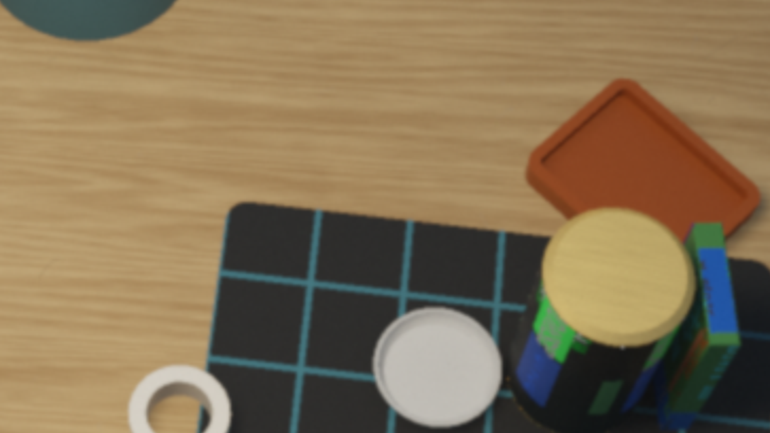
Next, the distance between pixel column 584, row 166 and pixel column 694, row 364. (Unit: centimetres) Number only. 16
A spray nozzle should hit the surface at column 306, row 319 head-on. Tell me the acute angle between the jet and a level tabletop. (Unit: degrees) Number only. 90
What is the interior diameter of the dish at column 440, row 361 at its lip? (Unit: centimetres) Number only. 6
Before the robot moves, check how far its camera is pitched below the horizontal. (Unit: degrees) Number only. 63
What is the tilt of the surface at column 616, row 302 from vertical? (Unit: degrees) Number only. 90
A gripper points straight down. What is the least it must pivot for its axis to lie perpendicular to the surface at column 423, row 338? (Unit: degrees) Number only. 1
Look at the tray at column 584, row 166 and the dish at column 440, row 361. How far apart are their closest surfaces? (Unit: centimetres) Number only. 8
